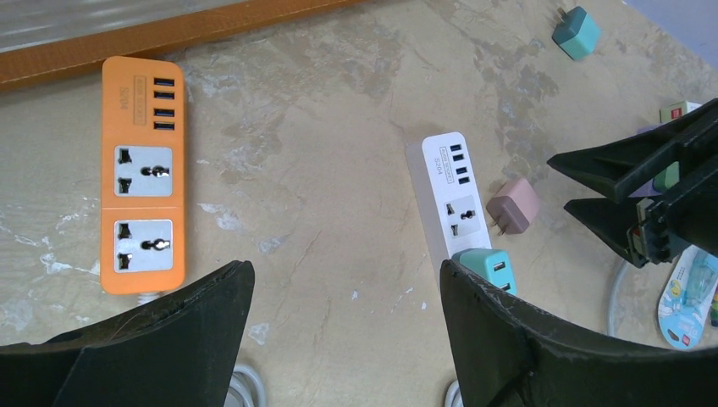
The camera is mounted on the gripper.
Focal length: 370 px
1. Would the orange power strip need a longer hook than the plug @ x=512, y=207 to pull it in to the camera?
no
2. If an editor dragged the two together until they overlapped, respecting occlusion by depth, which of the orange power strip or the plug would get covered?
the plug
3. Viewed upside down, would the plug look higher in the photo than the orange power strip?
yes
4. If you tore the picture into two strips with a vertical tear separating the plug from the orange power strip, which strip would the orange power strip be on, the right or left strip?
left
5. A hand sweeping in sideways from the right side of the frame would come level with which one first, the plug or the orange power strip?
the plug
6. Trimming the image upward from its lower edge, which of the orange power strip or the plug is the last to be trimmed off?
the orange power strip
